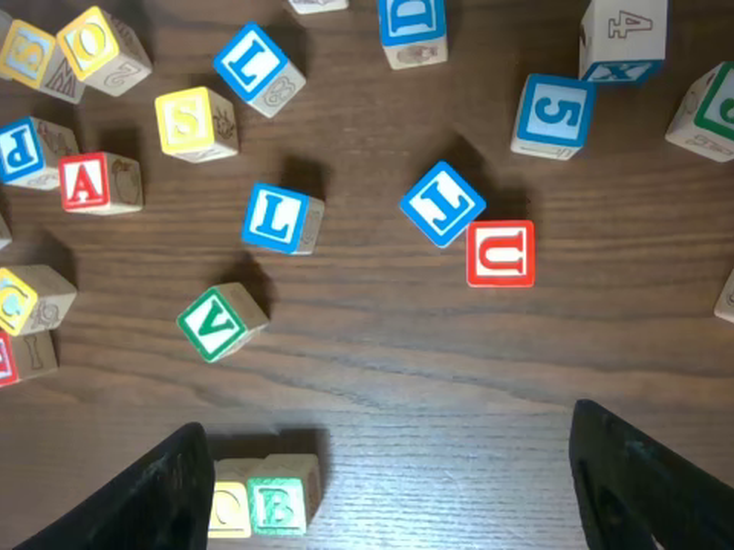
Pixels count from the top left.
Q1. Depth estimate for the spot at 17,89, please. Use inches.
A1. 12.1 inches

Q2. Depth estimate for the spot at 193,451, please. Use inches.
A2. 3.4 inches

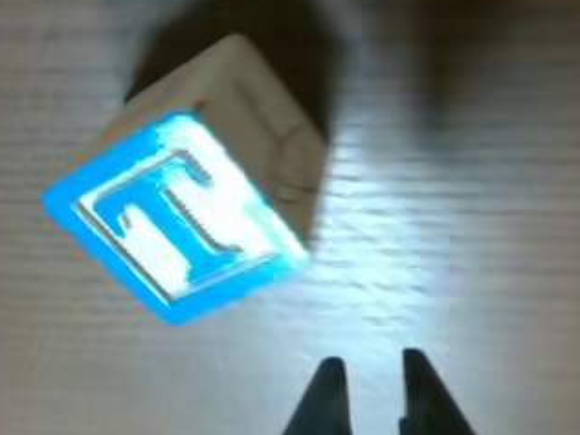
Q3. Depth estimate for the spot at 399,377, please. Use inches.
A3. 5.8 inches

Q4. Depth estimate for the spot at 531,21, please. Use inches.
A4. 3.7 inches

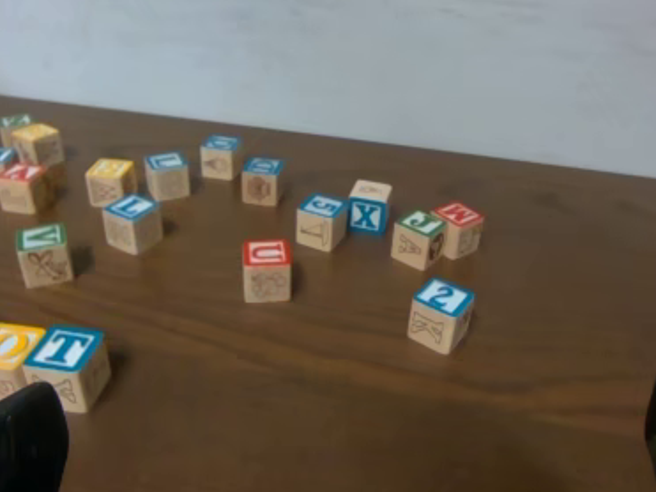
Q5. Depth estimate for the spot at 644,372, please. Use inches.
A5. 13.5 inches

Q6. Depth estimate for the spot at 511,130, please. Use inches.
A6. 23.0 inches

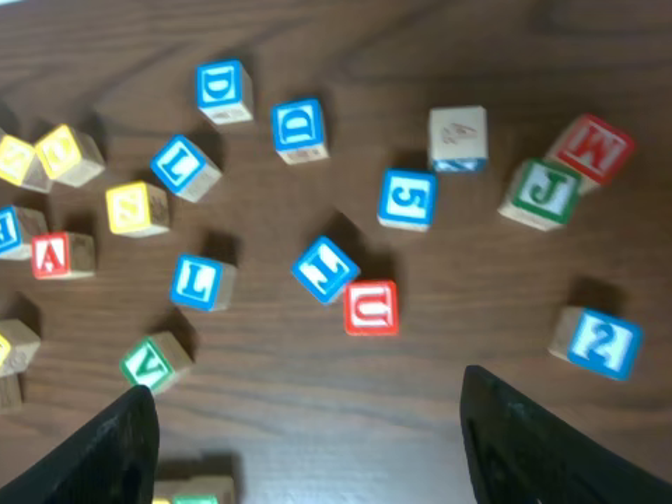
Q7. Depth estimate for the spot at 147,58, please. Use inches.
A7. 13.1 inches

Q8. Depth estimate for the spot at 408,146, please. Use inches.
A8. 12.0 inches

